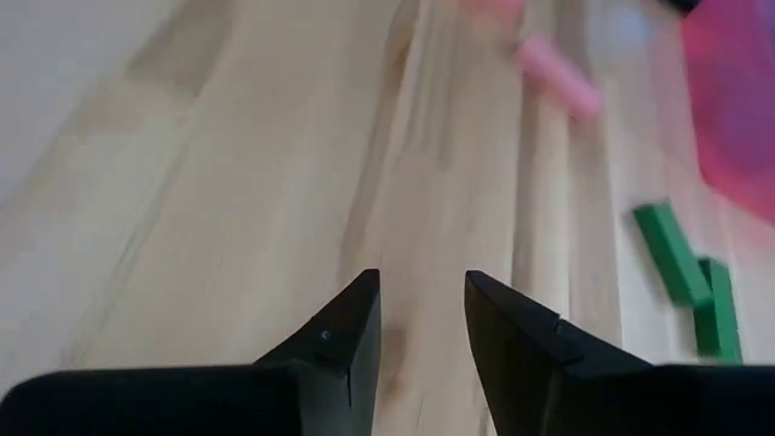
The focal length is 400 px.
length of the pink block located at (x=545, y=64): 0.075 metres
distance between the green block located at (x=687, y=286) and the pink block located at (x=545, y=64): 0.180 metres
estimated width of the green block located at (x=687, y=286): 0.025 metres
